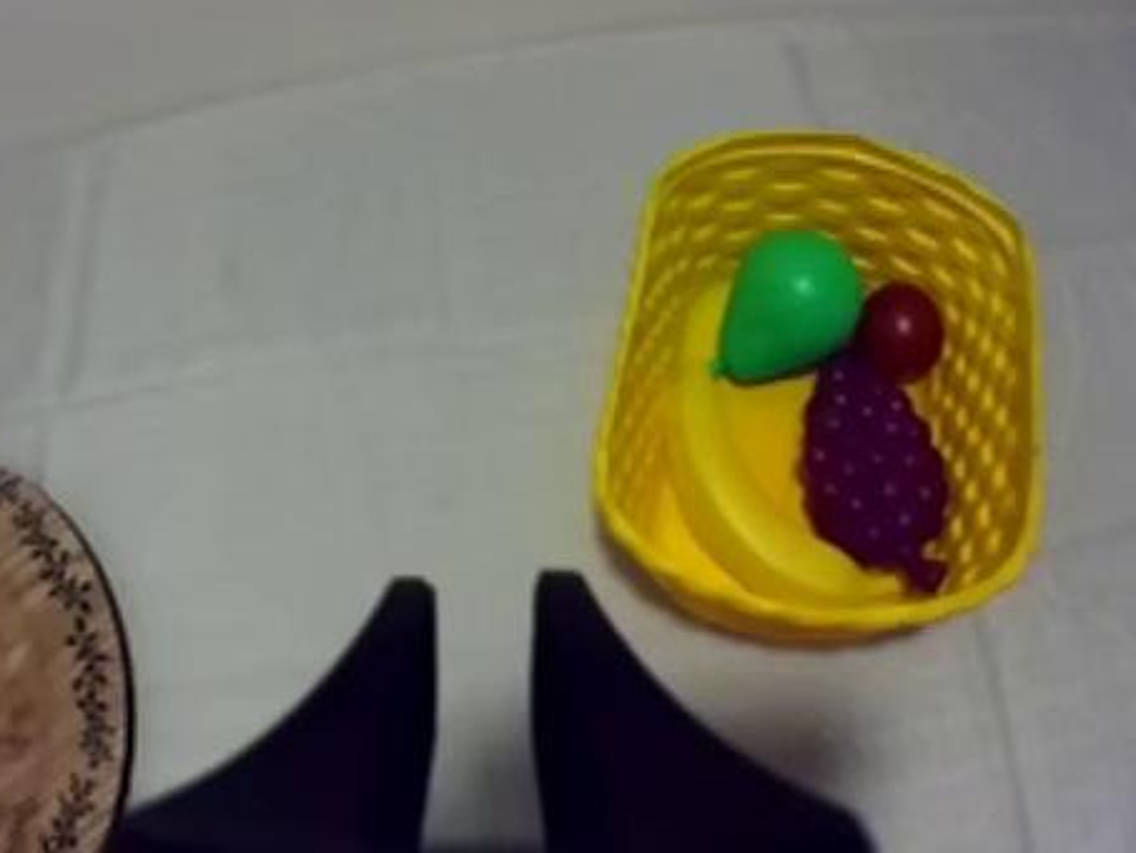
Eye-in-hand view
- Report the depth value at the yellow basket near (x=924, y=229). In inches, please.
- The camera sees the yellow basket near (x=924, y=229) at a depth of 17.3 in.
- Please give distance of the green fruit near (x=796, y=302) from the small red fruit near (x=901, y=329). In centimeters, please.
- The distance separating the green fruit near (x=796, y=302) and the small red fruit near (x=901, y=329) is roughly 5.4 cm.
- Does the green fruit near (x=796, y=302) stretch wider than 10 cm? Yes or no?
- no
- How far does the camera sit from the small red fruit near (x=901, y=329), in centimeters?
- The camera sees the small red fruit near (x=901, y=329) at a depth of 43.9 cm.
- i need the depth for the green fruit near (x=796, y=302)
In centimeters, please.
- The green fruit near (x=796, y=302) is at a depth of 44.1 cm.
